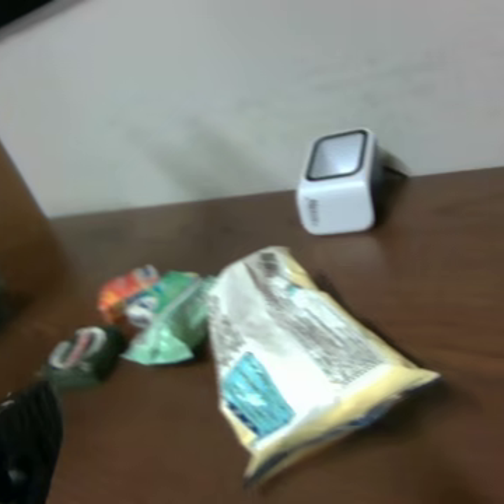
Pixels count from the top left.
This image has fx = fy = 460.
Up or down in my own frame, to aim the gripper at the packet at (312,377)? down
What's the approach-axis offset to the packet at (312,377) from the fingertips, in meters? 0.14
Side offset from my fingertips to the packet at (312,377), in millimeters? right 17
